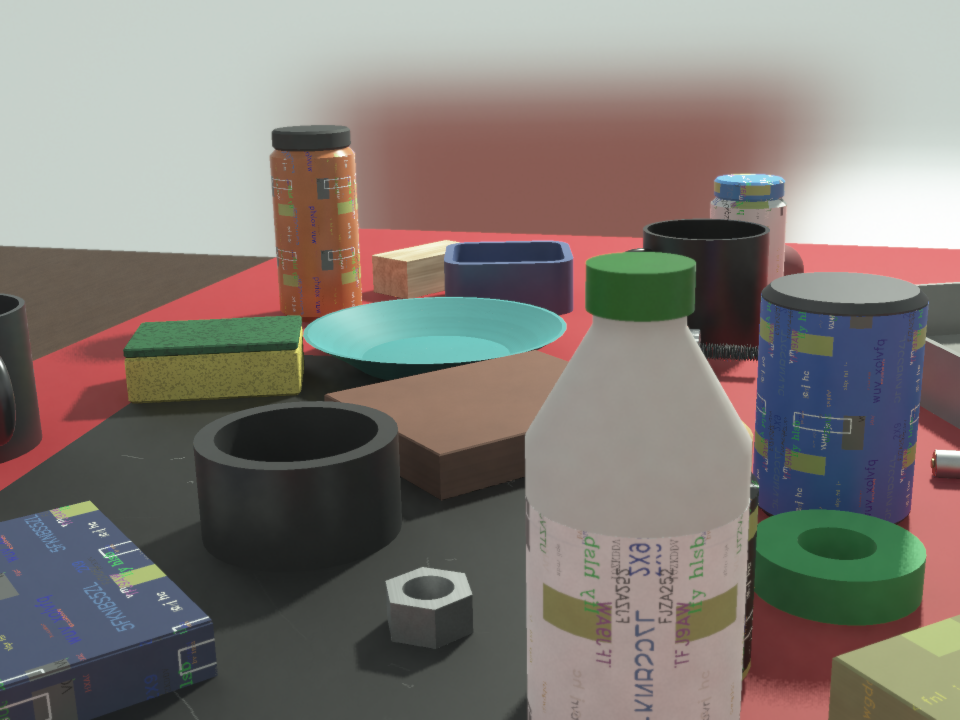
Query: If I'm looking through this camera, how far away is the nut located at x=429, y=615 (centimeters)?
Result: 45.0 centimeters
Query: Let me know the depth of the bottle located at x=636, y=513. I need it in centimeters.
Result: 31.0 centimeters
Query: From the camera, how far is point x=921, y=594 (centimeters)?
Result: 48.0 centimeters
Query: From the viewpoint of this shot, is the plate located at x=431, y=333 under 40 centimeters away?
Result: no
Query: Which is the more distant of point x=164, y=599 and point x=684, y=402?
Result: point x=164, y=599
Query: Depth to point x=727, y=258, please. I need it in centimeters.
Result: 81.3 centimeters
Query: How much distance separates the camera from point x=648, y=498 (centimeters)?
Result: 30.9 centimeters
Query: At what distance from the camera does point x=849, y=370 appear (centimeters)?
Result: 51.8 centimeters
